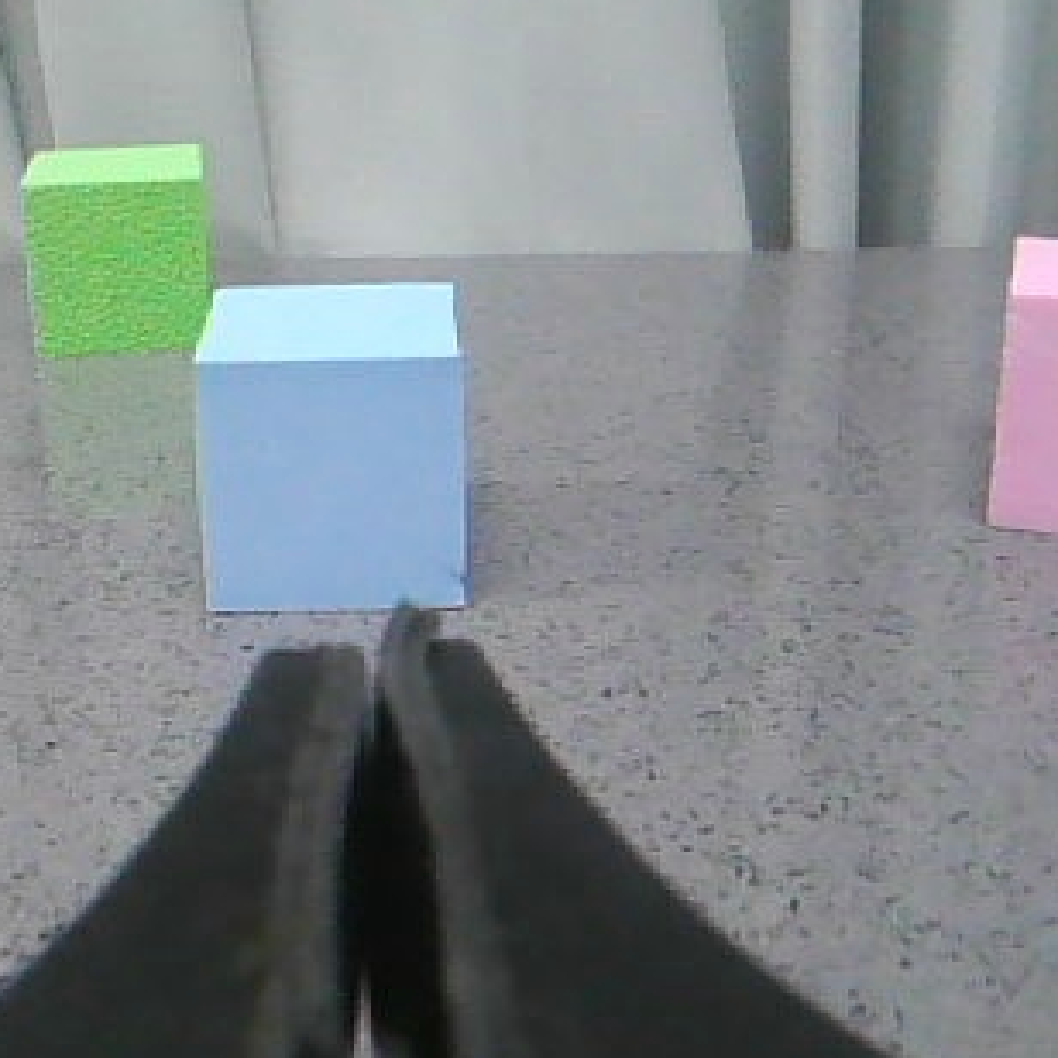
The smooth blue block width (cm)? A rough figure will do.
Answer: The smooth blue block measures 6 centimeters across.
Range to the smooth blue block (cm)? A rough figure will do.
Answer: The camera sees the smooth blue block at a depth of 37 centimeters.
